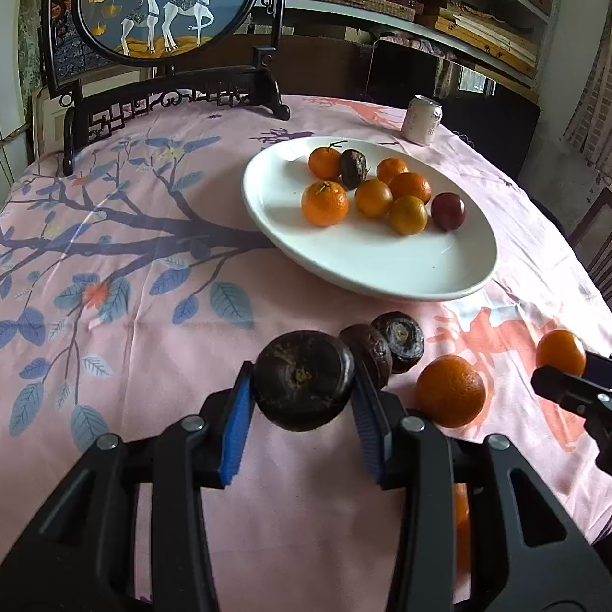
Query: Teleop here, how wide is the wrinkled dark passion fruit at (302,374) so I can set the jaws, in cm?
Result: Around 3.5 cm
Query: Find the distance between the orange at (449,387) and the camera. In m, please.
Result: Around 0.140 m
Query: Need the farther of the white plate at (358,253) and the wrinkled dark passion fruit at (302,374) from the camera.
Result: The white plate
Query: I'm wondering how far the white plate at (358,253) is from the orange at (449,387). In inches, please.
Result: Around 5.3 in
